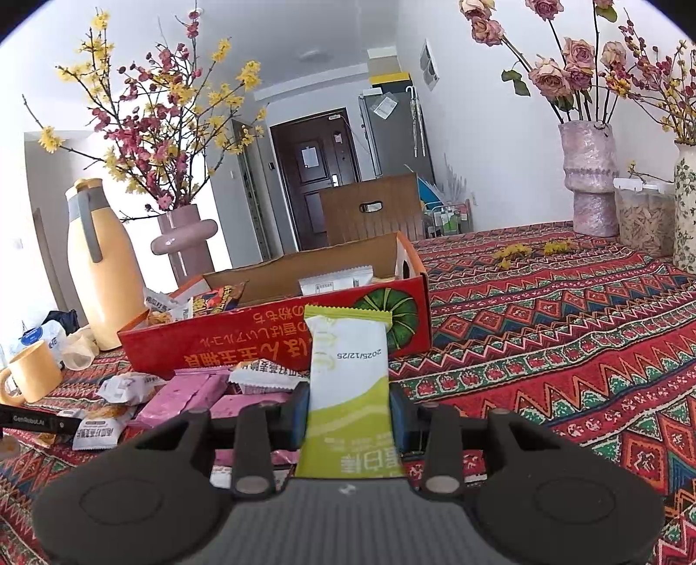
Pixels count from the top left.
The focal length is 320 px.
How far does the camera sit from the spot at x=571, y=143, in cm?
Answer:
The spot at x=571, y=143 sits about 45.9 cm away.
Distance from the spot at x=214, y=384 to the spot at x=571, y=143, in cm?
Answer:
Best guess: 71.1 cm.
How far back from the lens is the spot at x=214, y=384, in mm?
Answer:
It's roughly 259 mm from the lens.
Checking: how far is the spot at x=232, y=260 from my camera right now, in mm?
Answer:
I'd estimate 2888 mm.
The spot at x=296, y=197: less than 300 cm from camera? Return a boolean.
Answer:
false
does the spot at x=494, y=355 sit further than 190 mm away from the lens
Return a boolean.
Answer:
true
